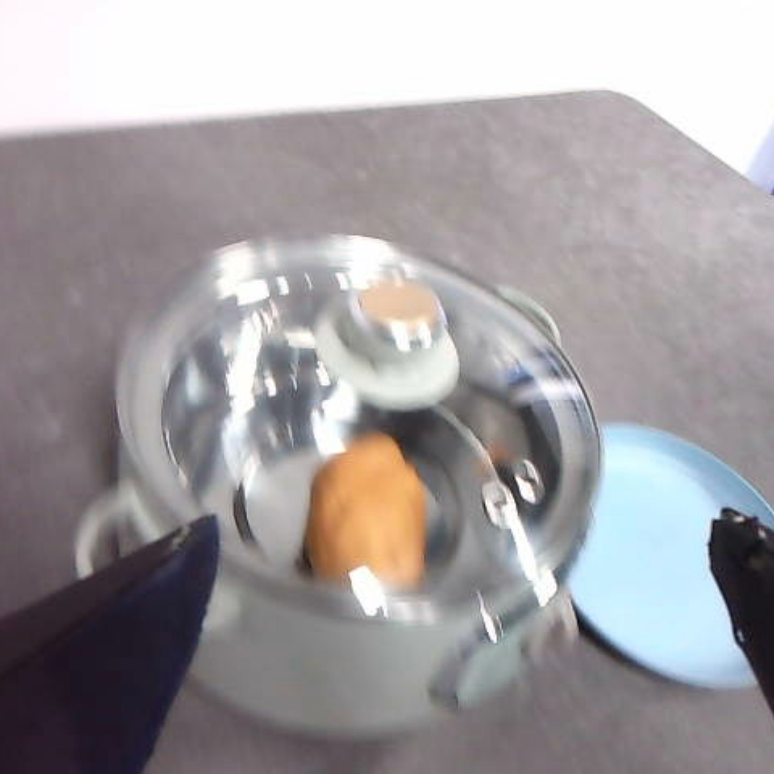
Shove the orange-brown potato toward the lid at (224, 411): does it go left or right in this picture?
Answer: left
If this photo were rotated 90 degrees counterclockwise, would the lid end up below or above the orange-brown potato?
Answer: below
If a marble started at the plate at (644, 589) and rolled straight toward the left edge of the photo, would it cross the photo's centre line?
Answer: yes
